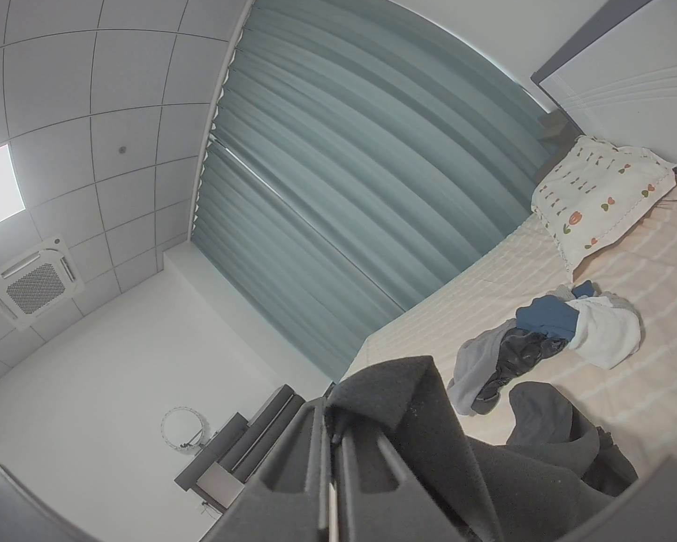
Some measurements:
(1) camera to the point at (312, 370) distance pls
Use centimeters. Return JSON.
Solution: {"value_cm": 299.2}
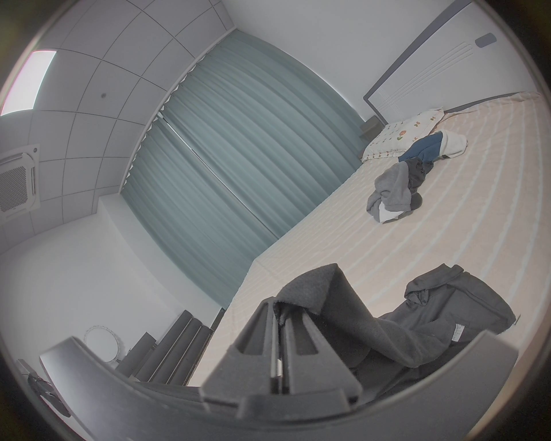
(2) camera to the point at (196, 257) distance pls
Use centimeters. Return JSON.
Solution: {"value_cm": 203.5}
